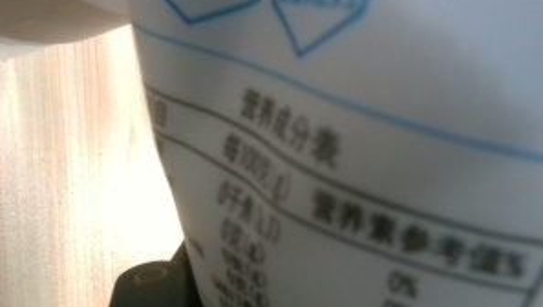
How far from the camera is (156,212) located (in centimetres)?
21.2

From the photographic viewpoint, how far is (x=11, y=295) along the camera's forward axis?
134 millimetres

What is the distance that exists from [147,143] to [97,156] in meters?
0.038

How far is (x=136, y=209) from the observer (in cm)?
19.9

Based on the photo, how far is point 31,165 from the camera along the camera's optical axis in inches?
5.97

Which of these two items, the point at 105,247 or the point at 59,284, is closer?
the point at 59,284

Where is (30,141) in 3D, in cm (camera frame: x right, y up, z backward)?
(-8.7, 0.4, -15.4)

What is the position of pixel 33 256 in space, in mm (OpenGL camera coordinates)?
(-81, -36, -144)

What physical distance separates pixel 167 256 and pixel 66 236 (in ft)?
0.206

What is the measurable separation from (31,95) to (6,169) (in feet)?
0.103

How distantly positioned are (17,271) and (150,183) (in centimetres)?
8.3

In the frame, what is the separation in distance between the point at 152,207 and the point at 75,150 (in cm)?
5.2

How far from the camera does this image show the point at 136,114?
217 millimetres

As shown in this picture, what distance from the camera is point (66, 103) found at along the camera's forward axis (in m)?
0.174

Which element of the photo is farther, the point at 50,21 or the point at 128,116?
the point at 128,116

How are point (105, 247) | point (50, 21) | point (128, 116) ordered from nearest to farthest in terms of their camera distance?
point (50, 21) → point (105, 247) → point (128, 116)

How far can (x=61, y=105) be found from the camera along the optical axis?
0.563 ft

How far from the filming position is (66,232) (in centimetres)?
15.9

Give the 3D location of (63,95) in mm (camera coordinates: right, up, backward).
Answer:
(-84, 23, -173)

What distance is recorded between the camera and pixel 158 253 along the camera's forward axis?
0.675 ft

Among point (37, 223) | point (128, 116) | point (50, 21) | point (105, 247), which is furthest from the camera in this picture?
point (128, 116)

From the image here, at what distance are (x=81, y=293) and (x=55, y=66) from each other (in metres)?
0.092
